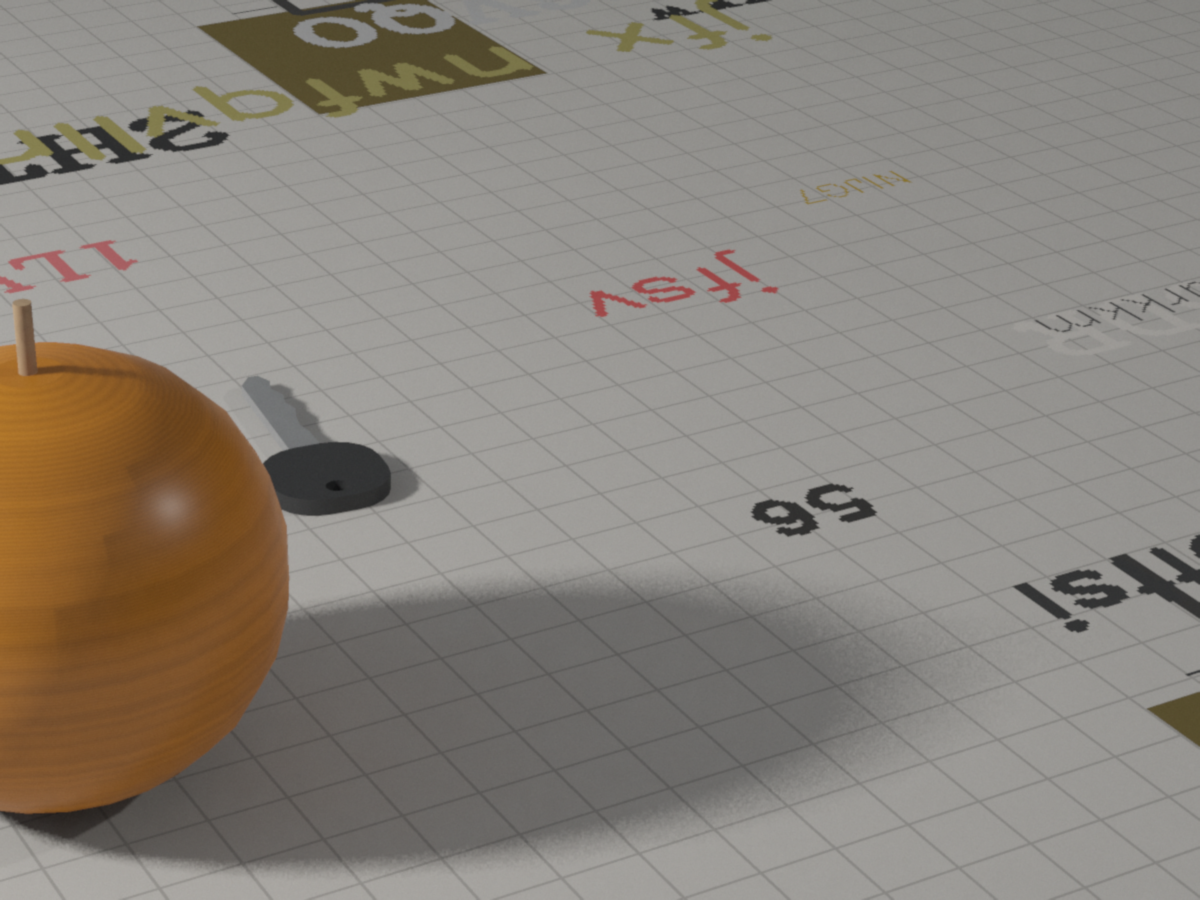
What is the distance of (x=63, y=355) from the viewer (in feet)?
1.33

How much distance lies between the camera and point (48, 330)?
56.3 centimetres

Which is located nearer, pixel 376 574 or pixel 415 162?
pixel 376 574

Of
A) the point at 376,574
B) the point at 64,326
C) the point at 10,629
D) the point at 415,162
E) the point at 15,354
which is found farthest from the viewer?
the point at 415,162

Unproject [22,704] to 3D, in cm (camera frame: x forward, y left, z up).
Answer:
(38.3, 7.4, -3.3)

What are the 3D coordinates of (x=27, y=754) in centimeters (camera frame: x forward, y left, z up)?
(38.8, 7.5, -4.0)

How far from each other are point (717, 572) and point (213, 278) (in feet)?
0.50

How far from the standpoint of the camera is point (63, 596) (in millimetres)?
380

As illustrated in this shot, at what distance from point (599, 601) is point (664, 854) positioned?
7.1cm

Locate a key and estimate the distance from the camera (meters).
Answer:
(314, 463), 0.506 meters

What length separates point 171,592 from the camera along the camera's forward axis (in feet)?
1.27

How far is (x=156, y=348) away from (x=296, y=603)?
4.06 inches

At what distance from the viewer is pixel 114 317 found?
56.8cm

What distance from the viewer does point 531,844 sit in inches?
16.06

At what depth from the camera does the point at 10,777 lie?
39.1 cm

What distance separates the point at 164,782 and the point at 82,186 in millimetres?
237

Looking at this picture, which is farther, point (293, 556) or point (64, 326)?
point (64, 326)

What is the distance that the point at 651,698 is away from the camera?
443mm
